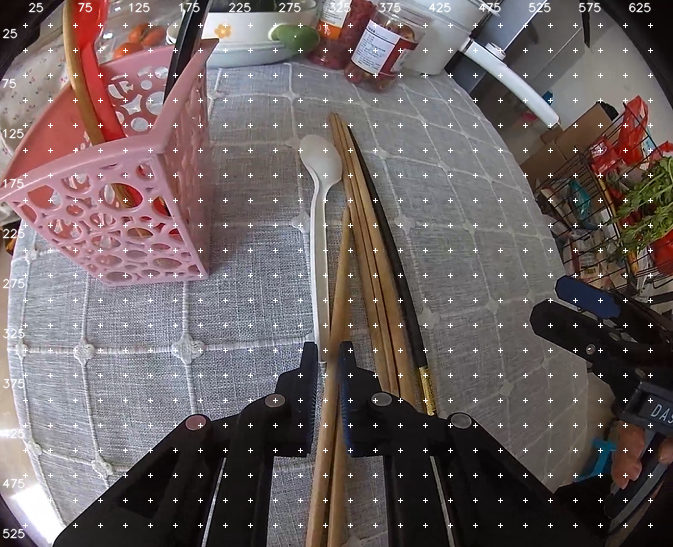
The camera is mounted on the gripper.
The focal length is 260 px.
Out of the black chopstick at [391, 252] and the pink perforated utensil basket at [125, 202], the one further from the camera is the black chopstick.
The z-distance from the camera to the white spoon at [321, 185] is 16.2 cm.
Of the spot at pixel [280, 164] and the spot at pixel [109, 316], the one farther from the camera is the spot at pixel [280, 164].
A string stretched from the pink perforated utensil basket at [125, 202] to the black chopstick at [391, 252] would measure 14.5 cm.
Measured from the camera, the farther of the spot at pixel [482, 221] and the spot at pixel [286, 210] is the spot at pixel [482, 221].
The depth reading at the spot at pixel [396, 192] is 18.5 cm.
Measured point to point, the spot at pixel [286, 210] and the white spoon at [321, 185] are 3.0 cm apart.
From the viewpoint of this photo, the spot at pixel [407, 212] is 18.1 cm away.
